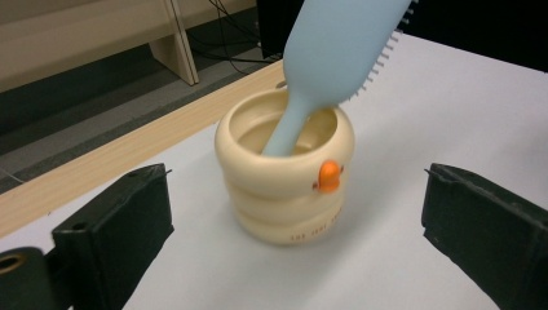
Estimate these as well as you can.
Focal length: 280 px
Of the two, the spot at pixel (445, 286) and the spot at pixel (29, 136), the farther is the spot at pixel (29, 136).
Measured from the camera, the spot at pixel (88, 74) is one hundred ninety-three centimetres away.
Judging by eye, the spot at pixel (443, 162) is thirty centimetres from the camera.
The spot at pixel (29, 136) lies at a distance from the spot at pixel (445, 286) of about one hundred eighty-nine centimetres.
The spot at pixel (83, 177) lies at roughly thirty-four centimetres from the camera.
